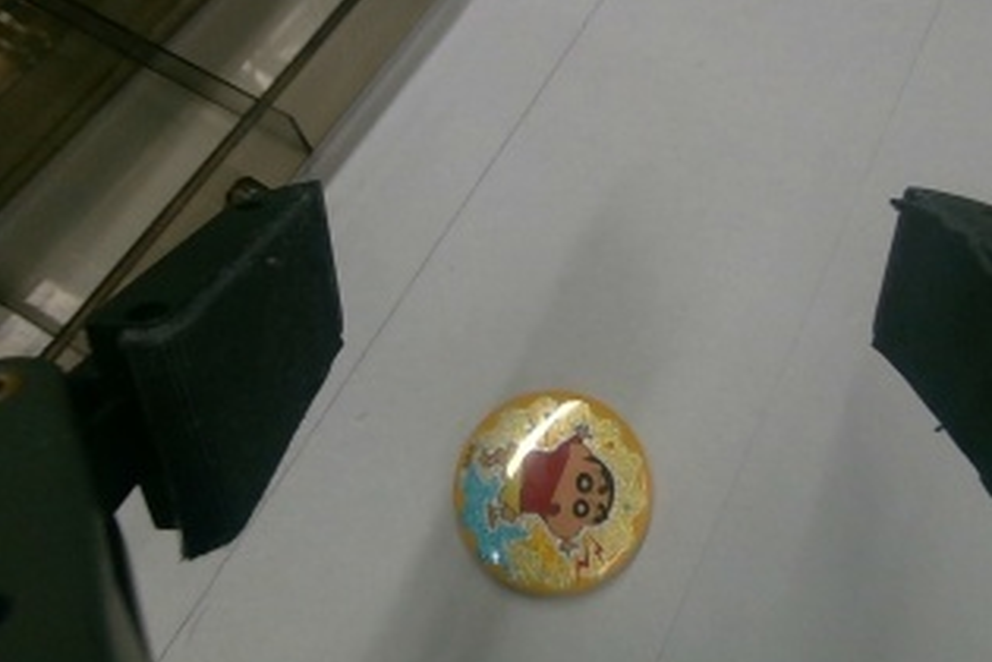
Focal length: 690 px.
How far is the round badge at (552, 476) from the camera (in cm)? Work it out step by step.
True span ≈ 4.3 cm
Edge pixels: (552, 392), (552, 594)
Span in the image = 594 − 392 = 202 px
Distance = focal length × true span / span in the image = 690 × 4.3 / 202 = 14.7 cm
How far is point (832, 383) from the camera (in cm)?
16.6
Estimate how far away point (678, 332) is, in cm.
17.0
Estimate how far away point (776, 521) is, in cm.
15.4
